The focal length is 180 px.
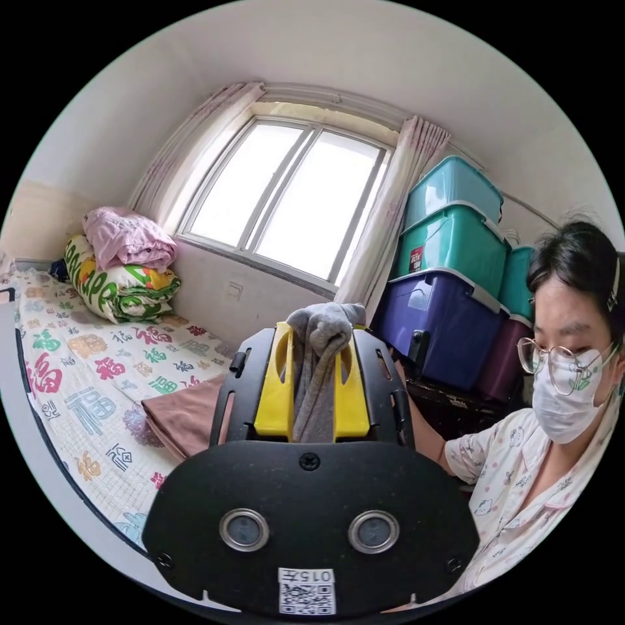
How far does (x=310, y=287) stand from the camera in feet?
3.452

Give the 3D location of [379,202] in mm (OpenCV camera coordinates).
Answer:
(369, -653, 869)

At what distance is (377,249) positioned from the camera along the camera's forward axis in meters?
0.845

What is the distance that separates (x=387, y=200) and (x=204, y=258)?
1.147 m

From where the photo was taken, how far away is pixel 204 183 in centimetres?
113.7

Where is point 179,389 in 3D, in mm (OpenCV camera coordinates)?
(-467, 246, 503)

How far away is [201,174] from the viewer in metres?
1.055

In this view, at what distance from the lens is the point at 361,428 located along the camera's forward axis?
2.43 inches

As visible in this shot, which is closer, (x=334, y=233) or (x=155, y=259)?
(x=155, y=259)

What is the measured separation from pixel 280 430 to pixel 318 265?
1270 mm

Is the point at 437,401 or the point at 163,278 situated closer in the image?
the point at 437,401

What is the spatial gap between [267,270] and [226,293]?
290mm

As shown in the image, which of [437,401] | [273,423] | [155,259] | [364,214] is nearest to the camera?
[273,423]

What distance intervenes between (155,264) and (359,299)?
1.176m

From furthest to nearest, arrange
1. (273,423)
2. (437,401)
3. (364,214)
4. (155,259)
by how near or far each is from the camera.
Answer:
(364,214)
(155,259)
(437,401)
(273,423)

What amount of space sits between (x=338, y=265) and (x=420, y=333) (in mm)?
870

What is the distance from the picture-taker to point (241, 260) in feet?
3.314

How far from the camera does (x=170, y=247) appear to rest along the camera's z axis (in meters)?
0.867

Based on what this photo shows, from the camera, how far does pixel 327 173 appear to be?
1.183 metres

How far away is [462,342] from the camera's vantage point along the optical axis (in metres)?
0.456

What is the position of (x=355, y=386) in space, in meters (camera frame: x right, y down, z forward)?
(0.019, 0.031, 0.078)

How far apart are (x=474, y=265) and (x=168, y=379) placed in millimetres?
1120

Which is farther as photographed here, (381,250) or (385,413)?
(381,250)
